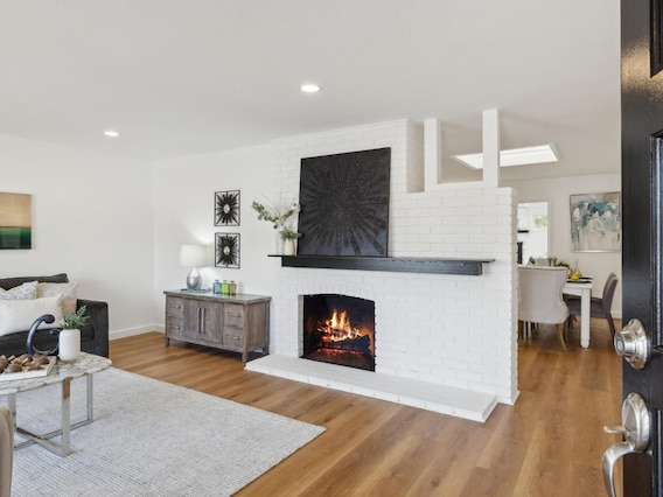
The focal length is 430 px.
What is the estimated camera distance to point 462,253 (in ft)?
11.9

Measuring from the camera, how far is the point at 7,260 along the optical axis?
458 centimetres

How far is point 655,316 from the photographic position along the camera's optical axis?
734mm

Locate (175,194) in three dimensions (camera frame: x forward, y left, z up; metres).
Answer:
(5.84, 2.09, 0.73)

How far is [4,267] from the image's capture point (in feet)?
15.0

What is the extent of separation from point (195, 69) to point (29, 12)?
889 millimetres

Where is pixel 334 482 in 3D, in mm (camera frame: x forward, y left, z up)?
(2295, -16, -1237)

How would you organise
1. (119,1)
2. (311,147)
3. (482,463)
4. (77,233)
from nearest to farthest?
(119,1) → (482,463) → (311,147) → (77,233)

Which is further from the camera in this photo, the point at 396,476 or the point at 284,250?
the point at 284,250

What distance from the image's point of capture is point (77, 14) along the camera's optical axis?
214 cm

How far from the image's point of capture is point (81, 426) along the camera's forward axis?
9.66ft

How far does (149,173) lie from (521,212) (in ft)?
21.3

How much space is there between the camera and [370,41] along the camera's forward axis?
2.38m

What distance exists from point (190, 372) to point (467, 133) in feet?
11.7

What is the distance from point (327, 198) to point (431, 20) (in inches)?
87.9

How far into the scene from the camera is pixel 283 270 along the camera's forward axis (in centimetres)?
458

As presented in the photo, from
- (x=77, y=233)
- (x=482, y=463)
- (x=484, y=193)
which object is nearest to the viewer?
(x=482, y=463)

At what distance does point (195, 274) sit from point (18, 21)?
350 centimetres

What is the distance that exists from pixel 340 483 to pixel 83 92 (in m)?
3.19

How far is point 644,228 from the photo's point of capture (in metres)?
0.76

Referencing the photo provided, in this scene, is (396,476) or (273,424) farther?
(273,424)

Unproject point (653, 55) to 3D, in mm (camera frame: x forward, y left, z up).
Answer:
(733, -548, 329)

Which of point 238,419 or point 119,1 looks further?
point 238,419
